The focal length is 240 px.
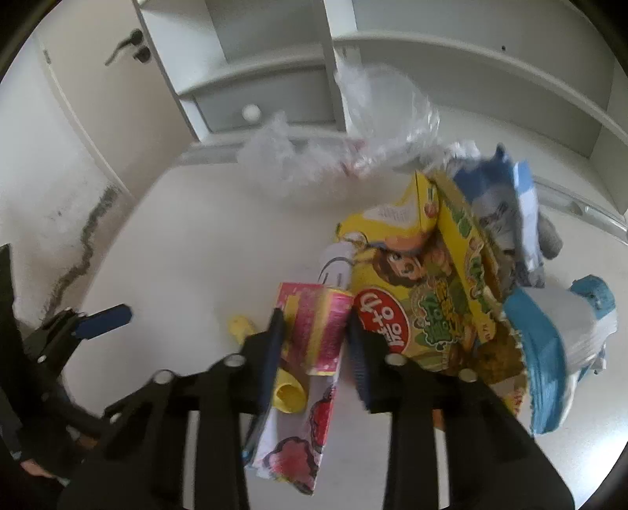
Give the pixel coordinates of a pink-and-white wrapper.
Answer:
(294,450)

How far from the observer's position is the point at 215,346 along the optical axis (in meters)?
0.159

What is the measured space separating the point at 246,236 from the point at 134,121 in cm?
80.7

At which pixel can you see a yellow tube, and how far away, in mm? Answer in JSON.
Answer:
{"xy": [288, 390], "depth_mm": 118}

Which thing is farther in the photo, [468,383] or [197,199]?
[197,199]

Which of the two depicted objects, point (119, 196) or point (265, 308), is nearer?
point (265, 308)

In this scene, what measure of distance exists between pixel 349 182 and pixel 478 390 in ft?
0.667

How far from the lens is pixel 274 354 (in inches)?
3.48

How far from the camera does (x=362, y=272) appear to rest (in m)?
0.154

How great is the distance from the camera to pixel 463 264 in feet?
0.311

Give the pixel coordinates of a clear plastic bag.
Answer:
[353,149]

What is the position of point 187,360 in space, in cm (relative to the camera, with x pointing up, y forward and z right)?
(-8.1, 15.6, -10.0)

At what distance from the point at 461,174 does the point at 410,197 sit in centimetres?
5.2

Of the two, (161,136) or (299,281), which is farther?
(161,136)

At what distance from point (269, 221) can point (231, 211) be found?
5.0 cm

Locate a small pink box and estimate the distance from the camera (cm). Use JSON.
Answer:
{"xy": [318, 329], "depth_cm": 10.6}

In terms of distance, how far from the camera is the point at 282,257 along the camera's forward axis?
7.50 inches

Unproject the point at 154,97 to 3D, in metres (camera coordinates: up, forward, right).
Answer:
(0.466, 0.464, -0.470)

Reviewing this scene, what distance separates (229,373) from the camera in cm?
7.0

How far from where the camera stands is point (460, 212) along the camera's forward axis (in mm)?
91

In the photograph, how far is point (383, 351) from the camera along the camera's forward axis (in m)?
0.084
